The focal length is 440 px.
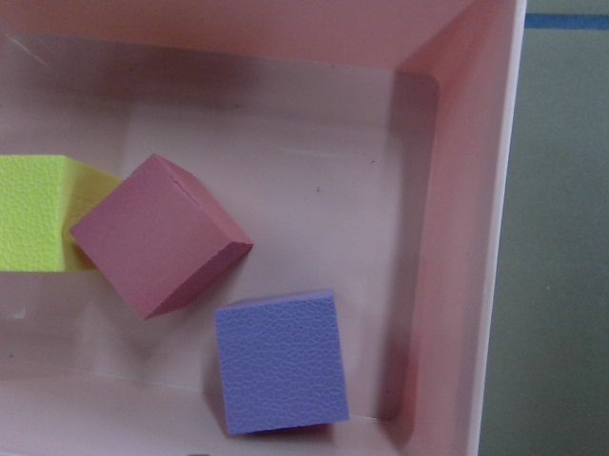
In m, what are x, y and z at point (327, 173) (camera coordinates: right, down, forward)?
(0.014, -0.034, 0.283)

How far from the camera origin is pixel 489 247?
0.582 ft

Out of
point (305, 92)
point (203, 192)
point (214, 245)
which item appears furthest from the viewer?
point (305, 92)

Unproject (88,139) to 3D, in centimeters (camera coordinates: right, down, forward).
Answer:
(-14.5, -5.9, 29.4)

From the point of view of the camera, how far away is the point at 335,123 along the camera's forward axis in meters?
0.286

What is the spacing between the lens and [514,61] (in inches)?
7.17

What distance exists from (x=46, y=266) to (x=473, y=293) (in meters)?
0.207

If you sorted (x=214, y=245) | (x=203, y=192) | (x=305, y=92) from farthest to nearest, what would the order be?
(x=305, y=92), (x=203, y=192), (x=214, y=245)

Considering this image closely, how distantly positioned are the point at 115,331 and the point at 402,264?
0.188 metres

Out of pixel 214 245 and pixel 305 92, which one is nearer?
pixel 214 245

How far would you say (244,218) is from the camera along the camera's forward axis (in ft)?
0.930

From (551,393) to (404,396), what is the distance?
0.089 metres

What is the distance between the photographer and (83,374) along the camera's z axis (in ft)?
0.915

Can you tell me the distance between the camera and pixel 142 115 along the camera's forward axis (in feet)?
0.963

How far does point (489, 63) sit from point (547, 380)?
191 millimetres

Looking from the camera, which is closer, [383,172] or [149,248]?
[149,248]

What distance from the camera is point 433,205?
26.8 cm

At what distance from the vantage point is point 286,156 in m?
0.286

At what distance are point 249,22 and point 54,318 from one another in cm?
22.4

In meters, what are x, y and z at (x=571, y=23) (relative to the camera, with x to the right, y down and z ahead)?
(0.174, -0.133, 0.286)

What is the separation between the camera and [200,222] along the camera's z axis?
0.223 metres

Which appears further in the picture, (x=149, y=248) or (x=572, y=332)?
(x=572, y=332)

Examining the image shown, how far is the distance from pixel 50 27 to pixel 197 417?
270 millimetres
